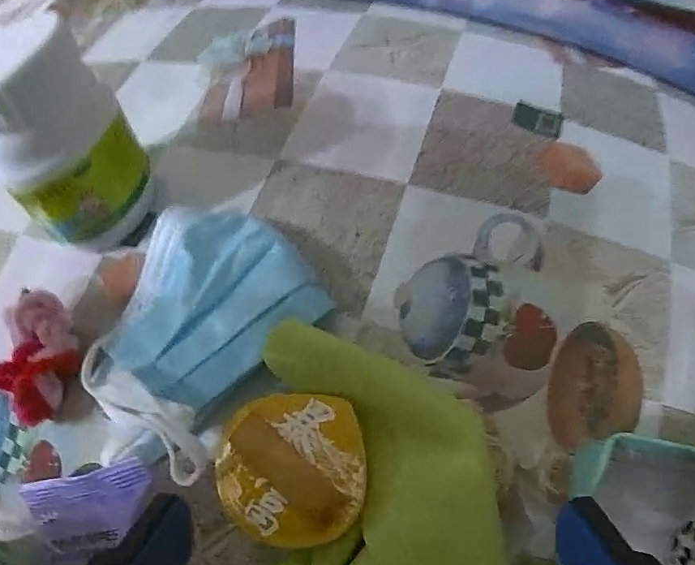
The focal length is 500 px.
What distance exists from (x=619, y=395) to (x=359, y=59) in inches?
8.51

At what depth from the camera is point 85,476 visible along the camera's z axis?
0.15 meters

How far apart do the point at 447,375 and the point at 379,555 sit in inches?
2.76

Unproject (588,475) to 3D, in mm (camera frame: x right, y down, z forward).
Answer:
(74, 57, 131)

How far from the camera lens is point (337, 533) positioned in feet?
0.45

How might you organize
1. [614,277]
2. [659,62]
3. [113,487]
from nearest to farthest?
[113,487] → [614,277] → [659,62]

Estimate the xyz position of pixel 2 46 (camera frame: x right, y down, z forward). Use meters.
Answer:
(-0.126, -0.092, 0.137)

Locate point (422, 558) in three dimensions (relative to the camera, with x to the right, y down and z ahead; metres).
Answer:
(0.023, 0.084, 0.134)

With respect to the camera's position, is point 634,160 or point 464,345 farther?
point 634,160

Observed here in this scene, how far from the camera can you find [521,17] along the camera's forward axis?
268 mm

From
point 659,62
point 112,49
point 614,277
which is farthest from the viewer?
point 112,49

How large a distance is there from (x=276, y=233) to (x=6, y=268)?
0.496 ft

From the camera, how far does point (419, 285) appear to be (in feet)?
0.64

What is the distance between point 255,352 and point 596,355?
0.13 m

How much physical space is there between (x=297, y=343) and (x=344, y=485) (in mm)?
49

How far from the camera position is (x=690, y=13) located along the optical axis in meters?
0.22

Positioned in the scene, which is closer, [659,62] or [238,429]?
[238,429]

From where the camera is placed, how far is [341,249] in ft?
0.67

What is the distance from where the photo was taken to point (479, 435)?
148 mm

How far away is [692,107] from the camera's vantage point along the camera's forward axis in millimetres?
244

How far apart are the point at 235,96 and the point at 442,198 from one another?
128 mm

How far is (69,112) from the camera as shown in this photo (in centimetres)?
15.4

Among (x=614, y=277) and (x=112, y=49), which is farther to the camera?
(x=112, y=49)
